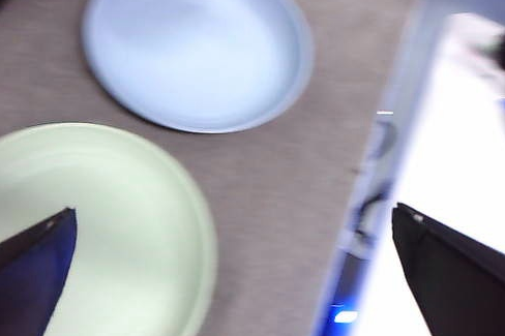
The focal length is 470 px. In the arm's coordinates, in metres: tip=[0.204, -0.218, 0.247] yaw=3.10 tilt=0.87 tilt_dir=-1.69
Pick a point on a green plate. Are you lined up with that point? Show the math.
Green plate: at (137, 296)
Going straight down, the gripper lands at: (208, 326)
Offset right in the picture ≈ -0.052 m
Offset up in the picture ≈ 0.019 m
Picture right, in the arm's axes = (cos(yaw), sin(yaw)) = (cos(3.10), sin(3.10)) = (-0.999, 0.042)
Picture up, in the arm's axes = (-sin(yaw), cos(yaw)) = (-0.042, -0.999)
Move = offset right × picture right + offset up × picture up = -0.052 × (-0.999, 0.042) + 0.019 × (-0.042, -0.999) = (0.051, -0.021) m
New position = tip + move = (0.204, -0.218) + (0.051, -0.021) = (0.255, -0.239) m
Distance to move = √(0.051² + (-0.021)²) = 0.055 m
Lined up (within 0.02 m)? 0.055 ≥ 0.02, so no
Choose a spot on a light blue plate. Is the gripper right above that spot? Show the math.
Light blue plate: at (203, 56)
Going straight down, the gripper lands at: (208, 326)
Offset right in the picture ≈ -0.011 m
Offset up in the picture ≈ 0.235 m
Picture right, in the arm's axes = (cos(yaw), sin(yaw)) = (cos(3.10), sin(3.10)) = (-0.999, 0.042)
Picture up, in the arm's axes = (-sin(yaw), cos(yaw)) = (-0.042, -0.999)
Move = offset right × picture right + offset up × picture up = -0.011 × (-0.999, 0.042) + 0.235 × (-0.042, -0.999) = (0.001, -0.235) m
New position = tip + move = (0.204, -0.218) + (0.001, -0.235) = (0.205, -0.453) m
Distance to move = √(0.001² + (-0.235)²) = 0.235 m
Lined up (within 0.02 m)? 0.235 ≥ 0.02, so no
